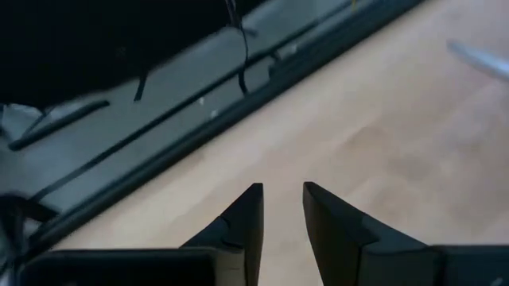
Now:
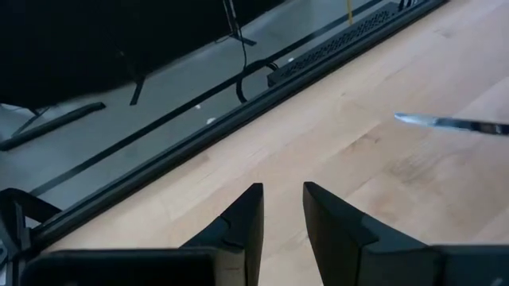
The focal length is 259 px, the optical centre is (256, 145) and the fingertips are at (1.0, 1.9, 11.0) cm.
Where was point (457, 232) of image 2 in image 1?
[460, 230]
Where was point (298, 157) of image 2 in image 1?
[298, 152]
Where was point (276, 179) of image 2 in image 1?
[276, 176]
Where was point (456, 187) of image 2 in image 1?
[459, 183]
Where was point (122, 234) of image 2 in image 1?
[123, 234]
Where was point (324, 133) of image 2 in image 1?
[324, 126]
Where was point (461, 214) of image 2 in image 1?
[465, 212]
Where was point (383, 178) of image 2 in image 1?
[385, 174]
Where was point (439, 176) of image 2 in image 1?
[442, 172]
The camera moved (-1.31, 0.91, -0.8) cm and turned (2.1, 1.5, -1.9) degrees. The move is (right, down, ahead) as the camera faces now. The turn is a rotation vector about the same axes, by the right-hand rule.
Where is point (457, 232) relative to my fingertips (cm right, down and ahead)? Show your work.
Match in image 1: (460, 230)
Lens distortion: small
With the camera's turn undone = (460, 230) rotated by (-2.1, -1.5, 1.9) degrees = (449, 245)
Shift in y = 245 - 232 = 13 px
Pixels from centre = 245 - 145 = 100 px
Depth = (focal length * move down - pixels from centre * move ahead) / shift = (259 * 0.91 - 100 * (-0.8)) / 13 = (235.69 - (-80)) / 13 = 315.69 / 13 = 24.3 cm
Right of the camera: about 19.2 cm
Down from the camera: about 8.3 cm
From the fingertips = (right, down, depth) - fingertips = (19.2, 8.3, 24.3) - (1.0, 1.9, 11.0) = (18.2, 6.4, 13.3) cm
Between the fingers? no
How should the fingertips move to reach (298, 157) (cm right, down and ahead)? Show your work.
Match in image 1: (298, 152)
Lens distortion: small
With the camera's turn undone = (298, 152) rotated by (-2.1, -1.5, 1.9) degrees = (291, 163)
Shift in x = 291 - 298 = -7 px, too small to triangulate
Depth by eye: about 32.2 cm
Right of the camera = (x - centre x) * depth / focal length = (298 - 256) * 32.2 / 259 = 5.2 cm
Down from the camera = (y - centre y) * depth / focal length = (157 - 145) * 32.2 / 259 = 1.5 cm
From the fingertips = (right, down, depth) - fingertips = (5.2, 1.5, 32.2) - (1.0, 1.9, 11.0) = (4.2, -0.4, 21.2) cm
Between the fingers? no
